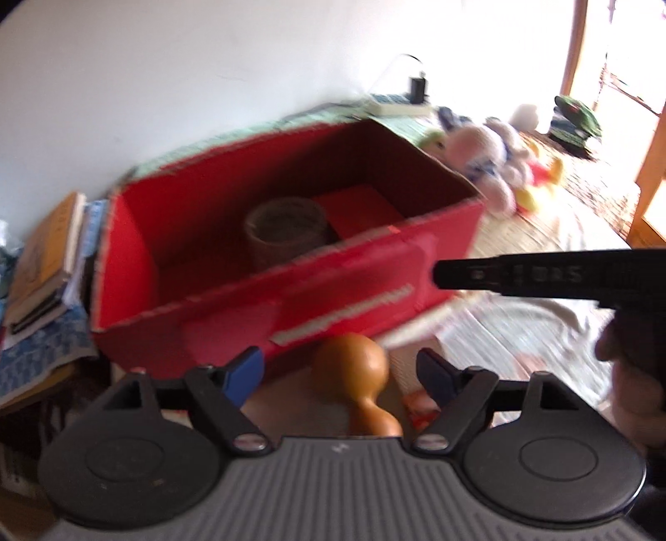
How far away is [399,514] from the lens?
0.130 ft

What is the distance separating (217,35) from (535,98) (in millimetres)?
1291

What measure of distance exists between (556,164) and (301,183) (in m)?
0.39

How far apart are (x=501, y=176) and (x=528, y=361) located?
23.3cm

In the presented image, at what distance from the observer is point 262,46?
52.9 centimetres

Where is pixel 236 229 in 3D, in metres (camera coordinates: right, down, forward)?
(-0.130, -0.058, 0.360)

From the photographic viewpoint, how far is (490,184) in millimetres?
341

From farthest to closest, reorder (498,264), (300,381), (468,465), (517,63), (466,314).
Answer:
(517,63), (466,314), (300,381), (498,264), (468,465)

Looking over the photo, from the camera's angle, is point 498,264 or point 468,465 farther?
point 498,264

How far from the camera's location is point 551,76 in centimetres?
95.6

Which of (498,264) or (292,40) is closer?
(498,264)

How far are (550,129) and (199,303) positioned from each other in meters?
1.46

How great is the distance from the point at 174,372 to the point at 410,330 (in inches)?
8.42

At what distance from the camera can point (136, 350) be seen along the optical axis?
0.524 feet

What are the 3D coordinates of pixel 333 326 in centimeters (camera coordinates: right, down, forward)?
(-0.7, 3.9, 23.9)

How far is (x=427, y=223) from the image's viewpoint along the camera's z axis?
20.7 centimetres

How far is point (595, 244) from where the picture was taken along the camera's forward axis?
38.7cm

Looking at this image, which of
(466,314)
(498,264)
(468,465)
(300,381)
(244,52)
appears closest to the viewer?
(468,465)

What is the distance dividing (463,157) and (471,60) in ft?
2.54

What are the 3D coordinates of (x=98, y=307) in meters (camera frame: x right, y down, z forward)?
(-0.156, 0.020, 0.151)

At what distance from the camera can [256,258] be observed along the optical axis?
314mm

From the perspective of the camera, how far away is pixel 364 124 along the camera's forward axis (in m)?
0.34

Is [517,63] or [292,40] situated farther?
[517,63]
